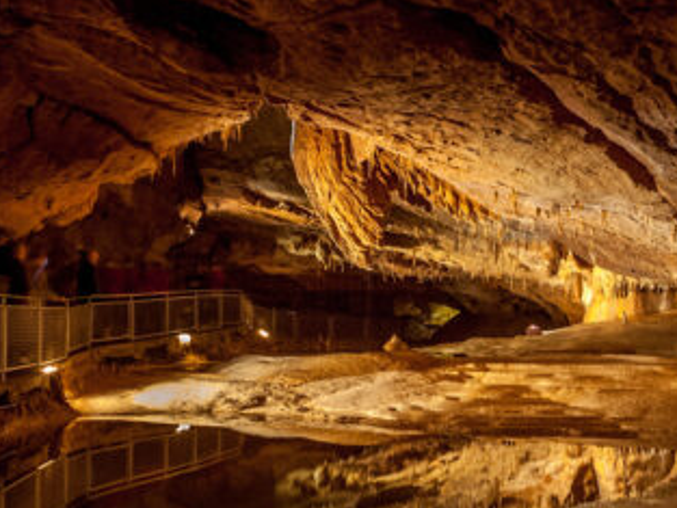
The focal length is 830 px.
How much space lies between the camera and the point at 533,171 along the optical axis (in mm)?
8733

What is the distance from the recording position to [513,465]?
5.75 m

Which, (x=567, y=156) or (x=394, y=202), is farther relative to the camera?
(x=394, y=202)

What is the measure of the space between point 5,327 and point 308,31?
4508 millimetres

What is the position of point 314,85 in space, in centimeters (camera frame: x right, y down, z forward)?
(-21, -145, 712)

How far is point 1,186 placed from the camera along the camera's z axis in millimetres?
10243

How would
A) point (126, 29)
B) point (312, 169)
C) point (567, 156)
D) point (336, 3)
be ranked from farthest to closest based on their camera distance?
1. point (312, 169)
2. point (567, 156)
3. point (126, 29)
4. point (336, 3)

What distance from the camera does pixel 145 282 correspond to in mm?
18197

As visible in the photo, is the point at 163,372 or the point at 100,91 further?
the point at 163,372

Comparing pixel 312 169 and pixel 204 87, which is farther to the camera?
pixel 312 169

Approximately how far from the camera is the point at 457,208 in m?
12.1

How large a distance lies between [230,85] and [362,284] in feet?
60.0

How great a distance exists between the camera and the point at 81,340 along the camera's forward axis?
11.5 m

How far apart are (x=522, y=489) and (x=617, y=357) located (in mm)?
8747

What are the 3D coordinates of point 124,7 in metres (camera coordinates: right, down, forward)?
(-1.59, -1.83, 6.05)

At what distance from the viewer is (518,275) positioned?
18.3 meters

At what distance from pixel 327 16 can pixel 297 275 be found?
18.8 meters

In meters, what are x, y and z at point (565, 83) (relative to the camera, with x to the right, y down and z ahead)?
(1.58, -1.19, 5.90)

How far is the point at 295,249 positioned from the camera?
20.5 m

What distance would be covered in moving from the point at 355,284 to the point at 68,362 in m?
15.3

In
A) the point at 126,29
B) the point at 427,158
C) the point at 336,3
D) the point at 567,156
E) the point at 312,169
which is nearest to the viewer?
the point at 336,3

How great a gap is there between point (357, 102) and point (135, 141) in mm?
3715

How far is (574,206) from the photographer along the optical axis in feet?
32.7
